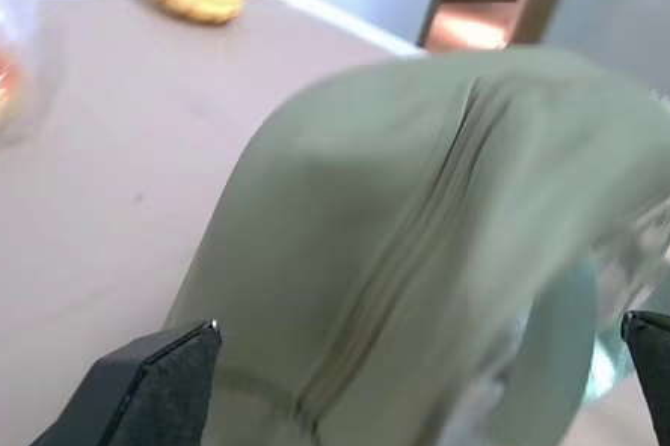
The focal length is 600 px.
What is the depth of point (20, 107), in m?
0.369
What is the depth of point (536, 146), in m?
0.132
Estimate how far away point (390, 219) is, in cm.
13.2
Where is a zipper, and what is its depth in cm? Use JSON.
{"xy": [409, 249], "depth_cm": 13.2}
